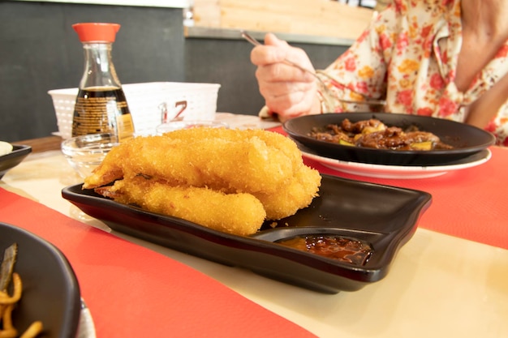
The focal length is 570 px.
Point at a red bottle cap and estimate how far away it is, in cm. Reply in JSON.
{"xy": [96, 32], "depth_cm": 59.2}
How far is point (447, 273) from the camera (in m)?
0.401
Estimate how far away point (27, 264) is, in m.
0.345
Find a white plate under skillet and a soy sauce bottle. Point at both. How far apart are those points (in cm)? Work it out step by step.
White plate under skillet: pixel (399, 169), depth: about 54.5 cm
Soy sauce bottle: pixel (100, 86), depth: about 62.1 cm
Offset in the image plane: about 31.9 cm
Depth offset = 62.1 - 54.5 = 7.6 cm
Total distance = sqrt(offset in the image plane^2 + depth offset^2) = sqrt(31.9^2 + 7.6^2) = 32.8 cm
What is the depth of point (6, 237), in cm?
36.1
